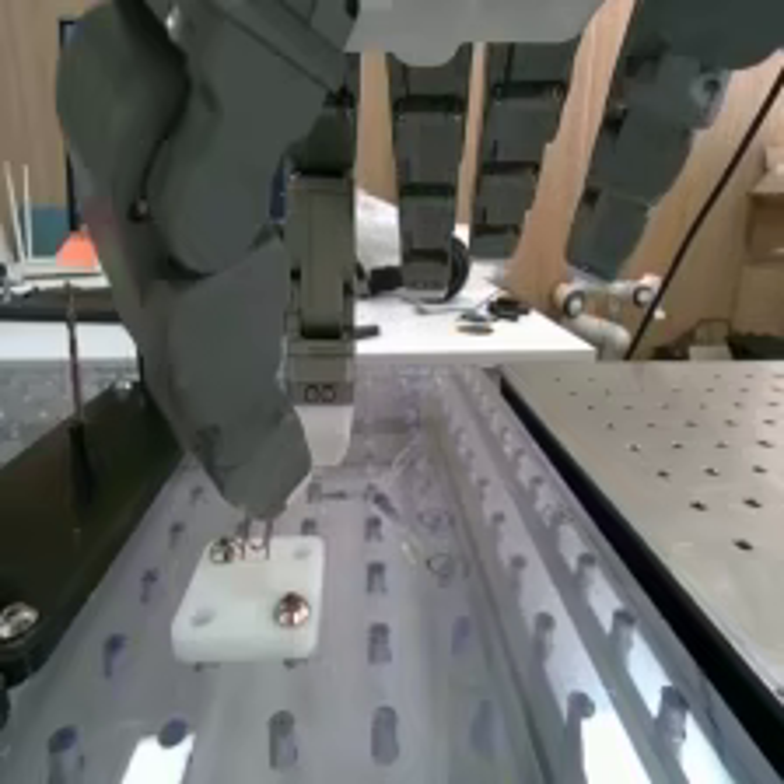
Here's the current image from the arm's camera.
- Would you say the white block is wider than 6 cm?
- No.
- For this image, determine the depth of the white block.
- The estimated depth of the white block from the camera is 13.2 cm.
